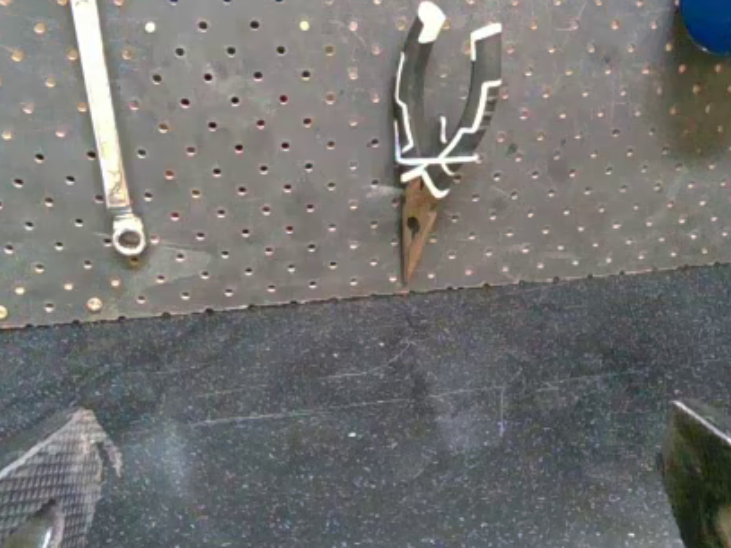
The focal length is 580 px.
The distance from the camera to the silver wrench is 29.7 cm.
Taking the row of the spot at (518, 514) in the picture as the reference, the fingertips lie above it.
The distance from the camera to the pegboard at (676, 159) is 37.9 cm.
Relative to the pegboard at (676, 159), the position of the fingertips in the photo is lower.
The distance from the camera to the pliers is 34.3 cm.
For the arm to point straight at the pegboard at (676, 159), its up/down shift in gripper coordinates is 5.6 cm down.
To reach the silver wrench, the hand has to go left.
